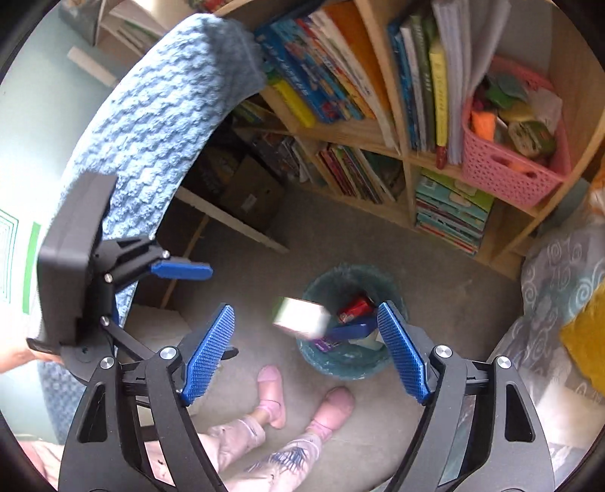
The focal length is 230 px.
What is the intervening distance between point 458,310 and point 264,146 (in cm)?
85.2

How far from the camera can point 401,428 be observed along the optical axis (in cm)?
51.9

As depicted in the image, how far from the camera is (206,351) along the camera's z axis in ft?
0.26

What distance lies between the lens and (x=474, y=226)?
47.2cm

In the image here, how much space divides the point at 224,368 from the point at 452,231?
995 mm

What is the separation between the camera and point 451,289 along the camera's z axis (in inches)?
23.79

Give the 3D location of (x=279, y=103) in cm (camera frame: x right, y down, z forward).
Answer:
(-5.9, -33.0, 45.8)

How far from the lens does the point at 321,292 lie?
1.799ft

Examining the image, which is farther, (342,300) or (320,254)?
(320,254)

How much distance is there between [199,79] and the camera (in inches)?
10.38

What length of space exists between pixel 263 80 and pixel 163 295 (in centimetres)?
114.1

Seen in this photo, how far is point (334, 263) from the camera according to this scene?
2.628 feet

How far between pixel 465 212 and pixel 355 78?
397 mm

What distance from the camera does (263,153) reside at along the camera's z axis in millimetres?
818

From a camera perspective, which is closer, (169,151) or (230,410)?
(169,151)

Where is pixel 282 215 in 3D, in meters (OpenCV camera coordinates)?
(-0.095, -0.132, 0.958)

